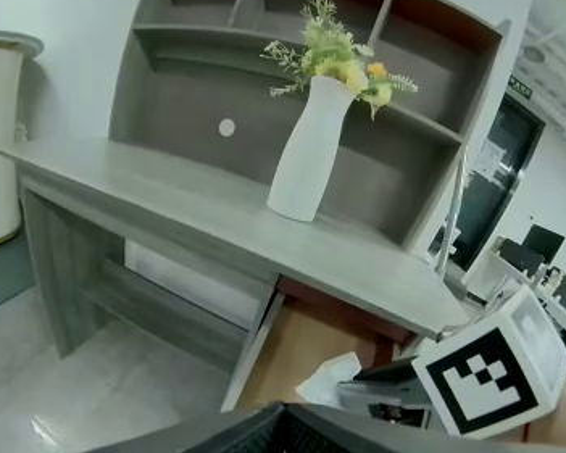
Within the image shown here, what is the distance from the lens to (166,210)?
28.8 cm

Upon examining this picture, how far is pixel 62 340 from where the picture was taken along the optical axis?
597 mm

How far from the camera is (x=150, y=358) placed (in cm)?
74.9

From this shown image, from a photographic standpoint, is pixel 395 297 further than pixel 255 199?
No

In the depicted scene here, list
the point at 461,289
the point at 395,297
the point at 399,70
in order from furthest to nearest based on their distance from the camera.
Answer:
the point at 461,289 → the point at 399,70 → the point at 395,297

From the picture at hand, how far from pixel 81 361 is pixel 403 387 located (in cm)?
99.7

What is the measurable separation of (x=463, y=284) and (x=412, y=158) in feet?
10.34

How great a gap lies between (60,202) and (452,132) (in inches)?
30.45

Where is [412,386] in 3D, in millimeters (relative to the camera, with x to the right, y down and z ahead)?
(100, 115, 145)

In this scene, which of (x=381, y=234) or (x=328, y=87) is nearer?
(x=328, y=87)

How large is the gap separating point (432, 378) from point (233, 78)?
0.77 meters

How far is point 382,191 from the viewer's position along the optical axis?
2.044 feet

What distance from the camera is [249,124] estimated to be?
67.1cm

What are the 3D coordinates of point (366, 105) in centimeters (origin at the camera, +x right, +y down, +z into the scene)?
(20.4, -30.5, 58.4)

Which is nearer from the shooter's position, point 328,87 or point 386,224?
point 328,87

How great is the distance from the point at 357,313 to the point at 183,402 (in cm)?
73.0

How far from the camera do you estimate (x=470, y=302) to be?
8.841ft

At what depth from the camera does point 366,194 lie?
0.64m

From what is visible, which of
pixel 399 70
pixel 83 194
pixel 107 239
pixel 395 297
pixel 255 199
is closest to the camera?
pixel 395 297

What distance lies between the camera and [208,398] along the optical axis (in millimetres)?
681

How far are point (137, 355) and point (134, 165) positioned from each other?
2.337 ft

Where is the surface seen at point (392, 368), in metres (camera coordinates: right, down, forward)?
(0.102, 0.124, 0.185)

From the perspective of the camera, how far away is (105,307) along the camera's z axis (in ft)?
1.99
